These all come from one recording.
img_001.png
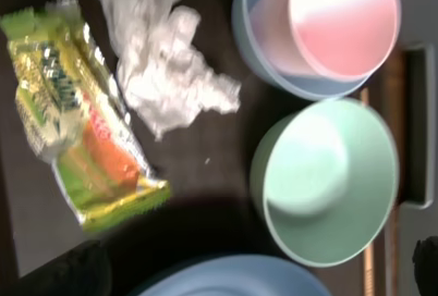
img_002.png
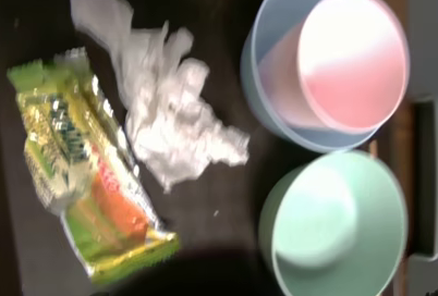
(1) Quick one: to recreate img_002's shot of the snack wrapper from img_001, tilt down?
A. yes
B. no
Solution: B
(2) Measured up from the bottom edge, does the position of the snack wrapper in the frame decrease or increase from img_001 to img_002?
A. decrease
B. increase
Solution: A
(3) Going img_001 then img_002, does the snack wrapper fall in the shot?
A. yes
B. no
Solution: A
